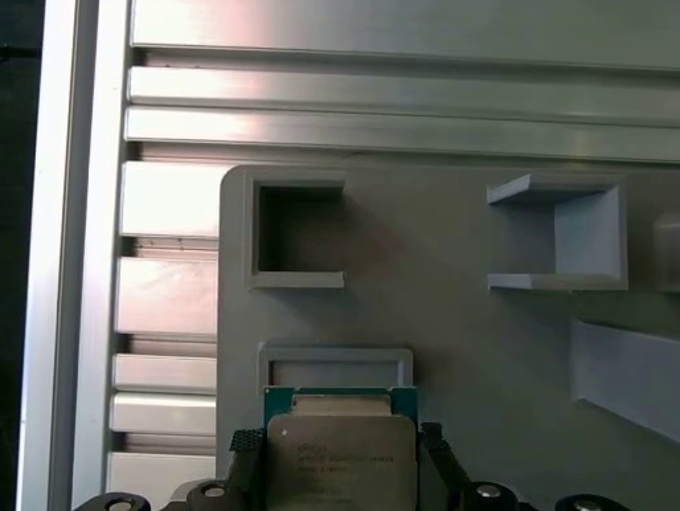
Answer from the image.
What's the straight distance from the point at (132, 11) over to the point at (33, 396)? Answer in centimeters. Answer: 16.6 centimeters.
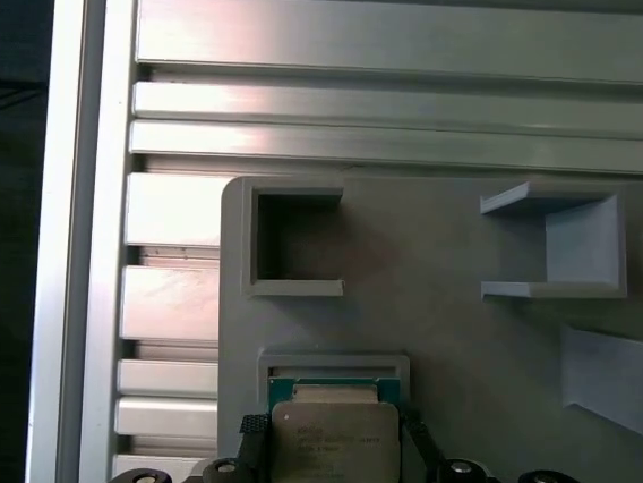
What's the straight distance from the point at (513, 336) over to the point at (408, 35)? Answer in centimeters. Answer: 13.6 centimeters.
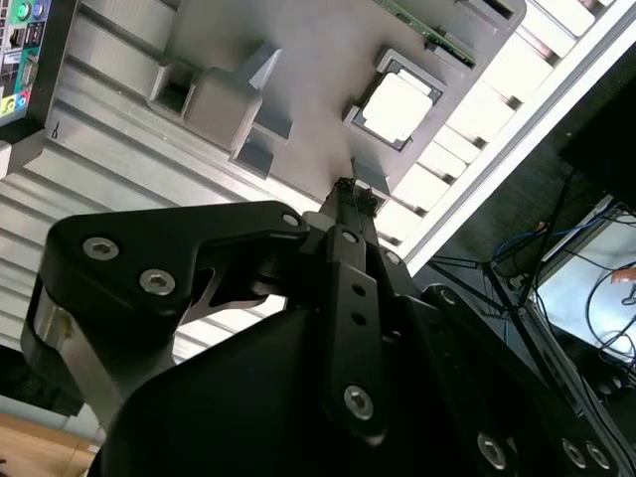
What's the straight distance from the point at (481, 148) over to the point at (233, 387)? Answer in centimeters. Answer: 33.5 centimeters.
